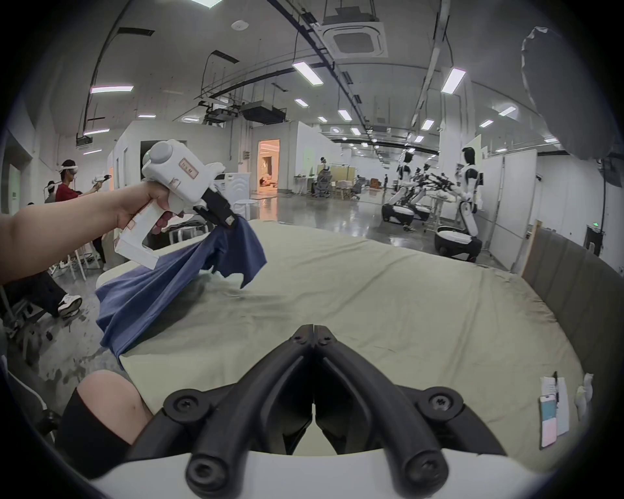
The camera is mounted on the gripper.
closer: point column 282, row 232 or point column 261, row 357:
Point column 261, row 357
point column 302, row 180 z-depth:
7.3 m
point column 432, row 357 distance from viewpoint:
0.3 m
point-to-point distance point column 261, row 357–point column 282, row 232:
0.8 m
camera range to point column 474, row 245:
1.8 m
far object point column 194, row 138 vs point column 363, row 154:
Point column 363, row 154
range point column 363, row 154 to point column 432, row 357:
8.6 m
